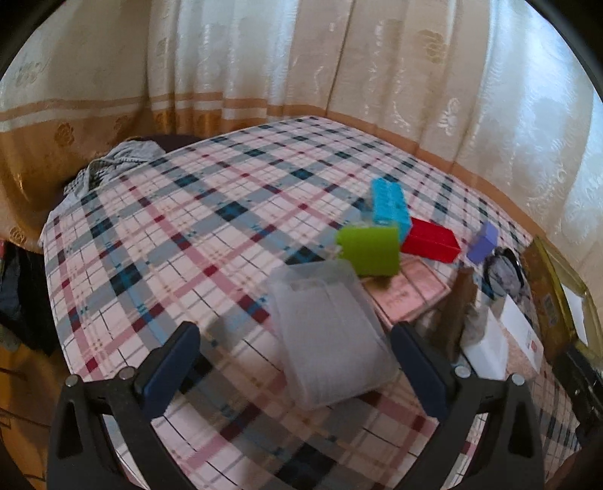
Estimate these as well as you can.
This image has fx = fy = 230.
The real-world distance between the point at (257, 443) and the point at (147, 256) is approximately 14.7 centimeters.
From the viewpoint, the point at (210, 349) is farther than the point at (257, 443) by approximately 3.1 centimeters.
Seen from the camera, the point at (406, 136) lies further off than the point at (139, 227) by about 22.6 centimeters.
